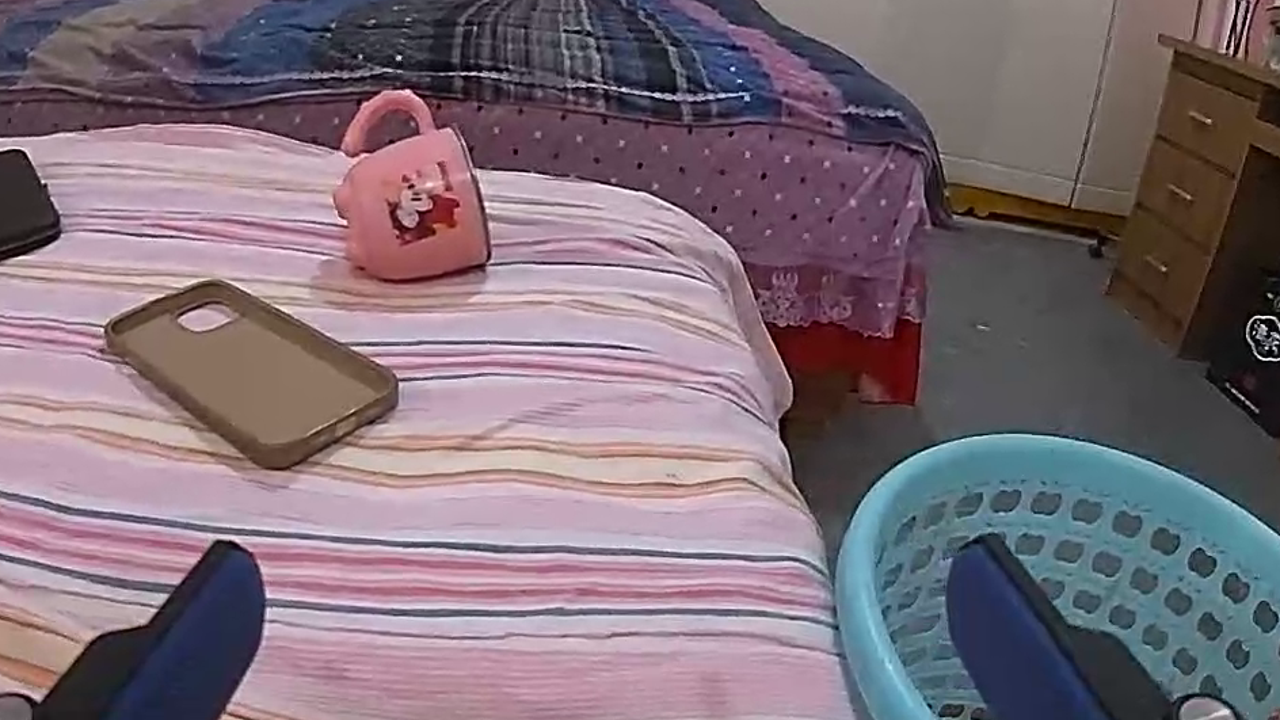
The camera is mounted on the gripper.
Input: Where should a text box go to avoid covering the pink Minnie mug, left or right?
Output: Right
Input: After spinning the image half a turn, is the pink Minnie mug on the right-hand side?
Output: Yes
